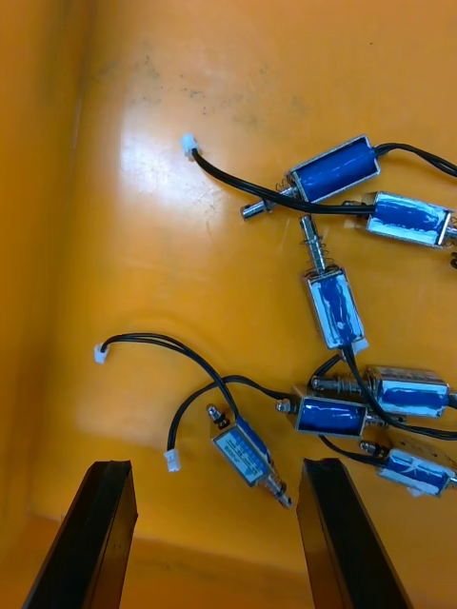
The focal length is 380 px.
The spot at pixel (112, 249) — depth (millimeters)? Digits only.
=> 157
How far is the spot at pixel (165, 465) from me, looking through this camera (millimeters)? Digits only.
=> 176
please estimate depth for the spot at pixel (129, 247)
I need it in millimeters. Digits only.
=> 156
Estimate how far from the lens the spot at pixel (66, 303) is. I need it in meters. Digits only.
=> 0.162
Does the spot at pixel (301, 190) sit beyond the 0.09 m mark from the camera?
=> Yep
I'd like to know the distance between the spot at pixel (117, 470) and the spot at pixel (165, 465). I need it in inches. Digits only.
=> 3.3
